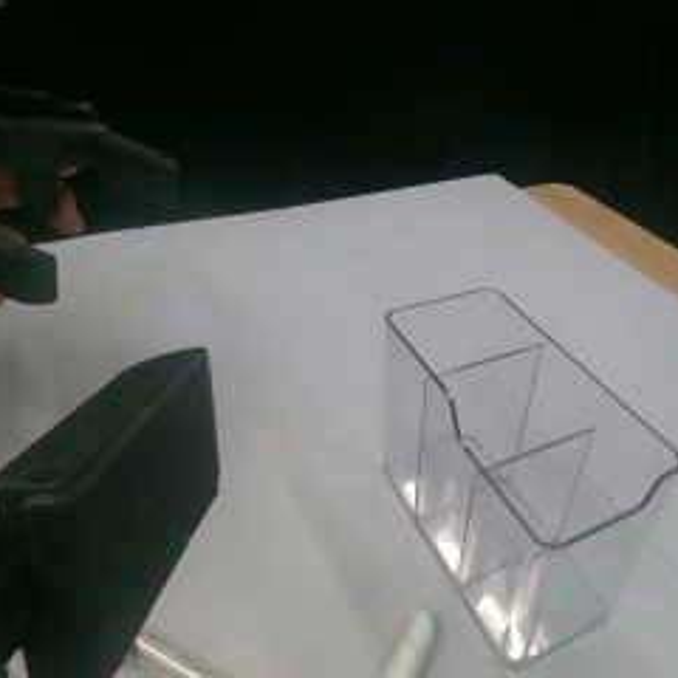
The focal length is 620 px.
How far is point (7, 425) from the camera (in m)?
0.347
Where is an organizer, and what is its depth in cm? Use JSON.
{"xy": [529, 473], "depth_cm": 25.6}
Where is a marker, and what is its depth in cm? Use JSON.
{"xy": [419, 648], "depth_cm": 24.9}
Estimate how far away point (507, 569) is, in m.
0.227
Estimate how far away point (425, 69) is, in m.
1.051
